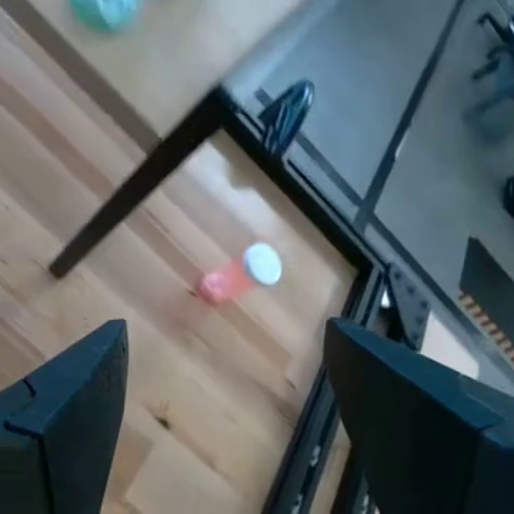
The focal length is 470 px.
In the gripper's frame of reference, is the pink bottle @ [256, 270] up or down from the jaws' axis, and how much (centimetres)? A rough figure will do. down by 5
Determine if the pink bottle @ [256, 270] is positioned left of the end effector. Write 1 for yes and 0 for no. 0
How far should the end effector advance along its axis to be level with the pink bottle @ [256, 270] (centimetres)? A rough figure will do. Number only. 17
